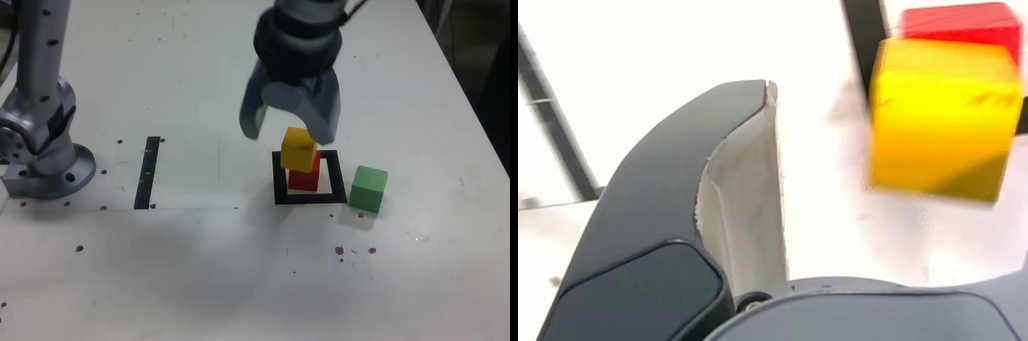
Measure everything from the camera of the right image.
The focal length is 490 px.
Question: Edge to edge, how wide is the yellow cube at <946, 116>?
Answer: About 4.0 centimetres, judging by the image.

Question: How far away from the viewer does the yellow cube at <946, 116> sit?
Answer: Looks like 14.1 centimetres.

